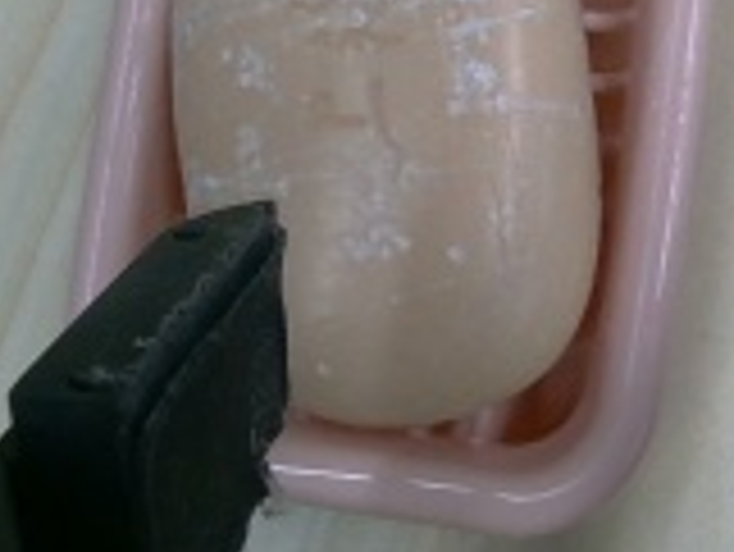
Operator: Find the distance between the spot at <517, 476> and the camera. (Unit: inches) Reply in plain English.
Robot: From the viewpoint of this photo, the spot at <517, 476> is 5.3 inches away.
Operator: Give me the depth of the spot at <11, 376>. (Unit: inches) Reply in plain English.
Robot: The camera sees the spot at <11, 376> at a depth of 7.4 inches.
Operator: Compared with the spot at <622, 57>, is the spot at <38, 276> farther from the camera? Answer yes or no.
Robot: yes
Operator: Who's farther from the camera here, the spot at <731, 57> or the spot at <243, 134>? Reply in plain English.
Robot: Between the spot at <731, 57> and the spot at <243, 134>, the more distant from the lens is the spot at <731, 57>.
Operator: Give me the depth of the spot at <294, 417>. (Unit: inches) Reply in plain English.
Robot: Looking through the camera, the spot at <294, 417> is about 5.8 inches away.
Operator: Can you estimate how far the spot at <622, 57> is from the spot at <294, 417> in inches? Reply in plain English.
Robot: Straight-line distance, the spot at <294, 417> to the spot at <622, 57>: 2.9 inches.
